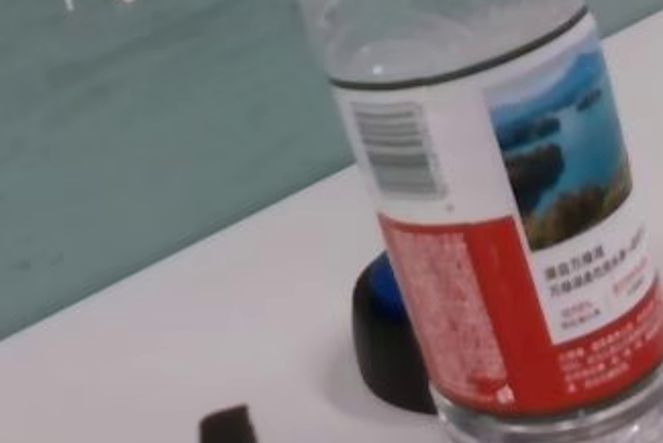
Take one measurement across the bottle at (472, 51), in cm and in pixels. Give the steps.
True span ~ 6.1 cm
Opposite edges: (336, 91), (590, 17)
Span in pixels = sqrt((590 - 336)**2 + (91 - 17)**2) = 265 px
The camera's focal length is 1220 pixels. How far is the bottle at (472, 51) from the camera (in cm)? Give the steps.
Depth = focal length * true span / span in pixels = 1220 * 6.1 / 265 = 28.1 cm
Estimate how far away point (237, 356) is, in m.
0.465
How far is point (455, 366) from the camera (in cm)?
31.0
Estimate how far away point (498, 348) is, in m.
0.298
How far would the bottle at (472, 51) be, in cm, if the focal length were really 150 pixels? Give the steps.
Depth = focal length * true span / span in pixels = 150 * 6.1 / 265 = 3.5 cm
